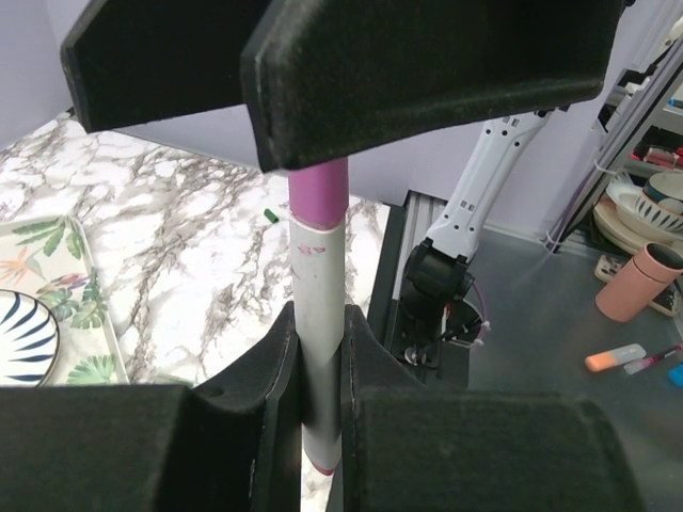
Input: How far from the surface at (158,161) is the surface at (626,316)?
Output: 0.890 meters
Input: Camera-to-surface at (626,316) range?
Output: 0.701 meters
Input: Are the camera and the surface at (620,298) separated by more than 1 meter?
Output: nope
